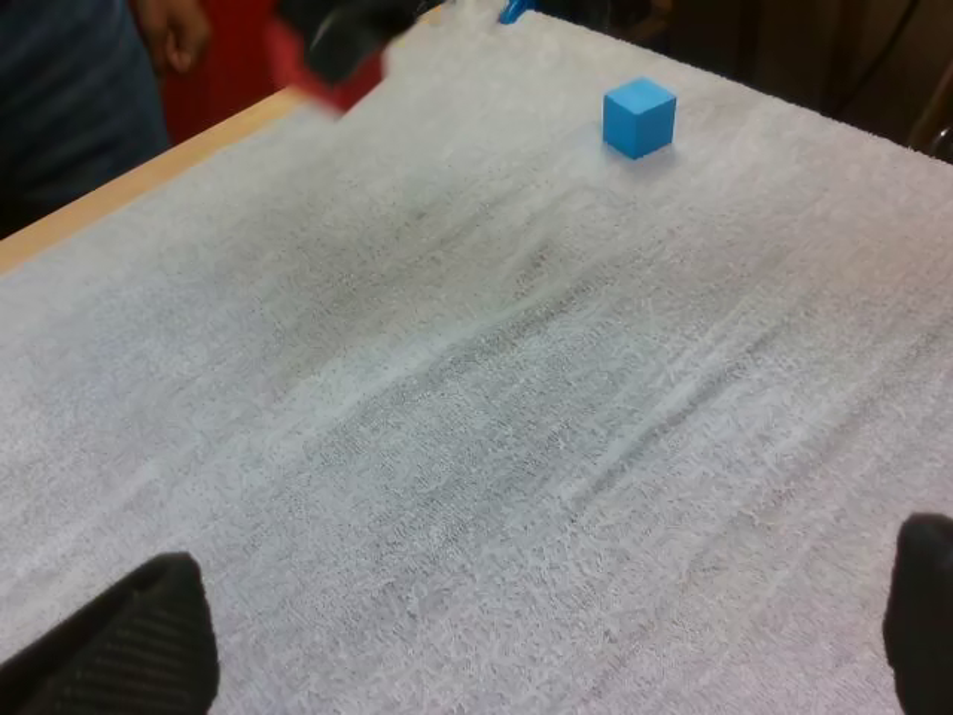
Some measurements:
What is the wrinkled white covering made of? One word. Fabric
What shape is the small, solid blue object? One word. Cube
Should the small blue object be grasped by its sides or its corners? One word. Sides
Of the red cube at [358, 85] and the blue cube at [638, 116], which has the smaller depth? red cube
width check, the blue cube at [638, 116] vs 3 centimeters: is it wider yes
